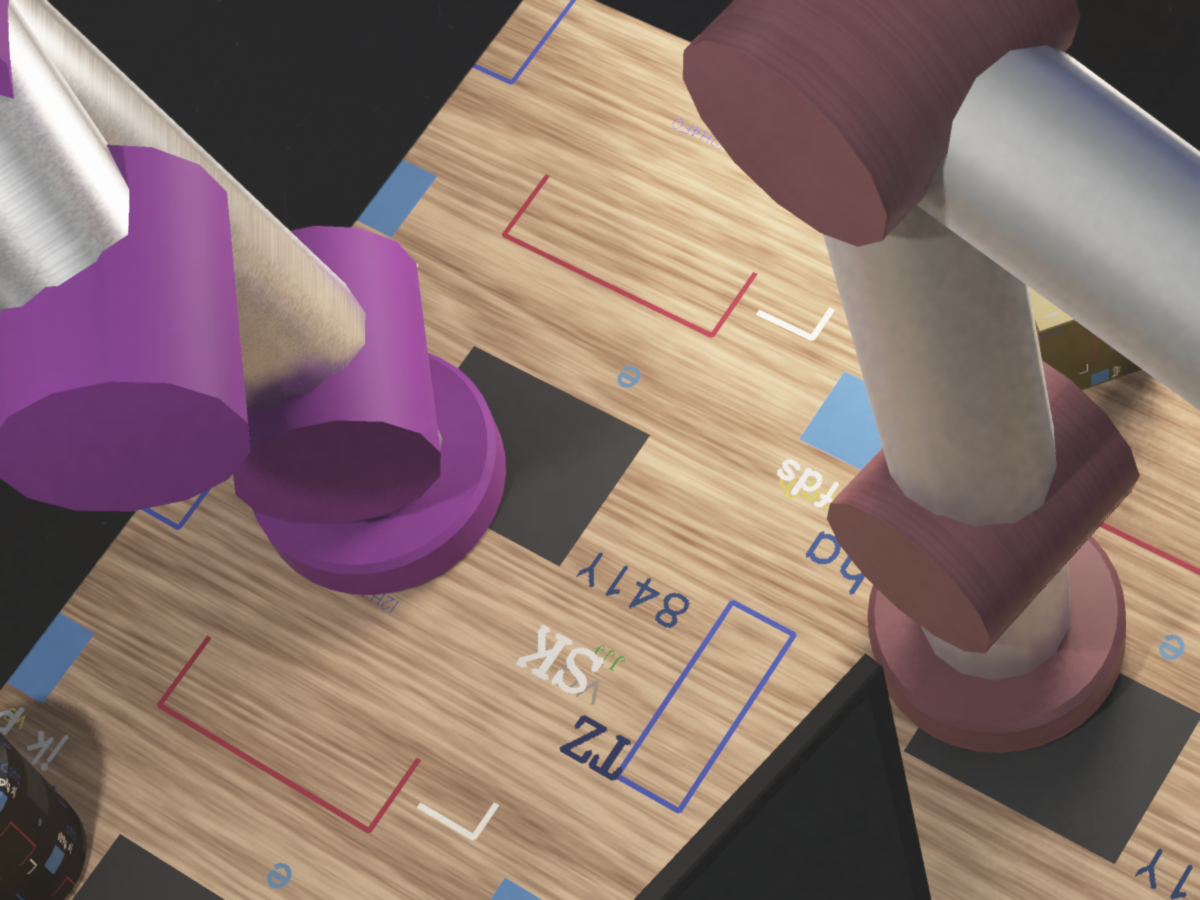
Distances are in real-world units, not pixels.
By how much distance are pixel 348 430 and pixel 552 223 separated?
0.929ft

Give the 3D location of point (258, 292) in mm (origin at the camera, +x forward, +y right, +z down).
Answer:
(1334, -164, -76)

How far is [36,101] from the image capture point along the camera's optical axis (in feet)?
3.731

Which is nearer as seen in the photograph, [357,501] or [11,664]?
[357,501]

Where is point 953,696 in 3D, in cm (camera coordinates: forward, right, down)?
(141.7, 18.0, 12.5)

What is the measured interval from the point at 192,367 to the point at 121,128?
14.8 centimetres

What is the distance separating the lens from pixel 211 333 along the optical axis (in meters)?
1.155

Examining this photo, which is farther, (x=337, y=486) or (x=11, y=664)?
(x=11, y=664)

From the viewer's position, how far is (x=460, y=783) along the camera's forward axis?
1479mm

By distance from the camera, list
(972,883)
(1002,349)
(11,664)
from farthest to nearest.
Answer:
(11,664)
(972,883)
(1002,349)

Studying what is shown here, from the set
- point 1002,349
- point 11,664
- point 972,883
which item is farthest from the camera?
point 11,664

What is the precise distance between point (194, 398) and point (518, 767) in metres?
0.408

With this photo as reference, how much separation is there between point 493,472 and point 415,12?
4.605 feet

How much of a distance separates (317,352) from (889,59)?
479 mm

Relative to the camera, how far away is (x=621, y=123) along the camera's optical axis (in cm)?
165.9

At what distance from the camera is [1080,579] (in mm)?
1435

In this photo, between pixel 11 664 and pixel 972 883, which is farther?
pixel 11 664

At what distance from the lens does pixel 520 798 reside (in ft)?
4.821

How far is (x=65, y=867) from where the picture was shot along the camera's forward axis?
1467mm

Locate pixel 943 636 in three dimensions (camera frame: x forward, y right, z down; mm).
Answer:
(1335, 165, 89)

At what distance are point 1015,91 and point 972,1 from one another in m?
0.037

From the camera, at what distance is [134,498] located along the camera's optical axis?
1.203 m

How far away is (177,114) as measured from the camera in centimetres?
284.1
